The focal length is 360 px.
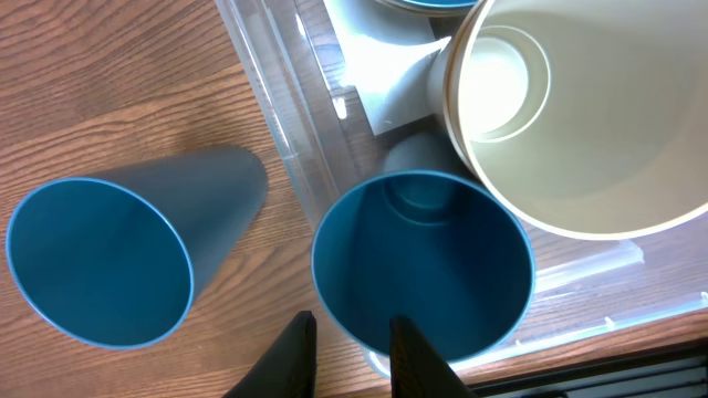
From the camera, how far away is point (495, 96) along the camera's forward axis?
0.24m

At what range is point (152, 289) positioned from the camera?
225mm

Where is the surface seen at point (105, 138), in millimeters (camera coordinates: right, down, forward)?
(-226, -56, 322)

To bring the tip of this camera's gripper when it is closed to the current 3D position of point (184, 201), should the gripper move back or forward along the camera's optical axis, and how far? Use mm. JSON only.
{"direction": "forward", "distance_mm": 84}

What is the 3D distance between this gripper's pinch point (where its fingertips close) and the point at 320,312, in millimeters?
282

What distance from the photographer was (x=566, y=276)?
1.099 ft

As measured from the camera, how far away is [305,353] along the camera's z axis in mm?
76

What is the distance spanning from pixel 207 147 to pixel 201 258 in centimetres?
17.1

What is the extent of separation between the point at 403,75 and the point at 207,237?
195mm

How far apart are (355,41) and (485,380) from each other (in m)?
0.36

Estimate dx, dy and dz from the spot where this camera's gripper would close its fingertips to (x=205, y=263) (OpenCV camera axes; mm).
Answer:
(-76, -1, 87)

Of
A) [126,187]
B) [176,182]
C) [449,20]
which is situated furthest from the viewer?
[449,20]

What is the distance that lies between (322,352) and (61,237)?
26.3 centimetres

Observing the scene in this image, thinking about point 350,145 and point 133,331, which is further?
point 350,145

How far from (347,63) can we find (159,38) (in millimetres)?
158

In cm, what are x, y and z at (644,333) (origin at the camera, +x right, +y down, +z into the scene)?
(28.3, 13.1, 34.9)

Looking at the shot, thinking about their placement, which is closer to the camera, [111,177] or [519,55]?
[111,177]

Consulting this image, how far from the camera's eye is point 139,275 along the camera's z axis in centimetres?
23.2

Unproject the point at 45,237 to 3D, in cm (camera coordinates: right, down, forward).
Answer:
(-16.3, 1.9, 18.7)

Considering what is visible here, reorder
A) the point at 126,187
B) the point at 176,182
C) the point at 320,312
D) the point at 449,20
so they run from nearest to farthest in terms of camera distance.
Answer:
the point at 126,187
the point at 176,182
the point at 449,20
the point at 320,312

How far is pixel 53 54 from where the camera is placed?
303 millimetres

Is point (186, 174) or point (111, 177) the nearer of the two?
point (111, 177)

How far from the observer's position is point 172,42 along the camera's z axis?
0.29 m

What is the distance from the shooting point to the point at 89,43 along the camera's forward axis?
29.9 cm

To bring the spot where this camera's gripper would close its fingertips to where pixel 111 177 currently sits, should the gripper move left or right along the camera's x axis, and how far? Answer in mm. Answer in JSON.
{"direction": "left", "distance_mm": 109}

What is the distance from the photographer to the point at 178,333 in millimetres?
380
